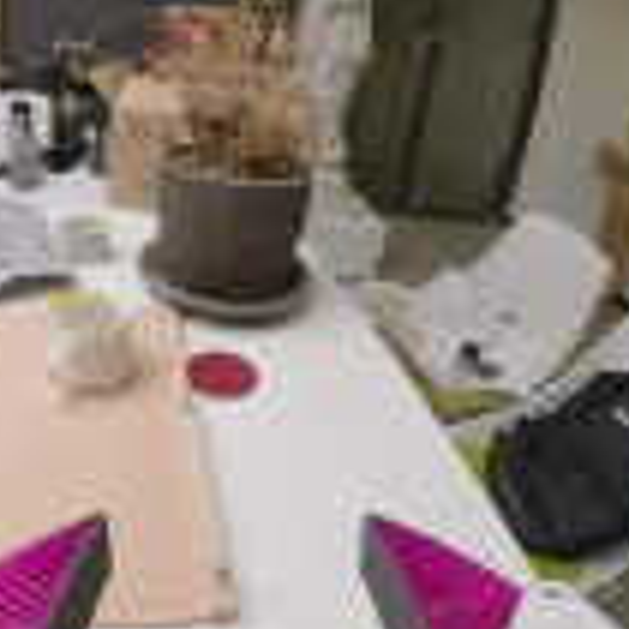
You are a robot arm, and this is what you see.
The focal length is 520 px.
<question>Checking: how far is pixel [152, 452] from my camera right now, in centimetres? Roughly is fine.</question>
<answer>50 centimetres</answer>
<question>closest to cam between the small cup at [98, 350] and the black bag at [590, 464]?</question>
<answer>the small cup</answer>
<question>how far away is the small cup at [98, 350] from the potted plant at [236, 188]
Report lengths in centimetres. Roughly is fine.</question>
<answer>27 centimetres</answer>
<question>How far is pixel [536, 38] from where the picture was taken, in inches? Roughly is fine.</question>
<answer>133 inches</answer>
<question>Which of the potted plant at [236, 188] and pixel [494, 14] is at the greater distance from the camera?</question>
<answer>pixel [494, 14]</answer>
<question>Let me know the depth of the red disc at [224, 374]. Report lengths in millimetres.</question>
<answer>634 millimetres</answer>
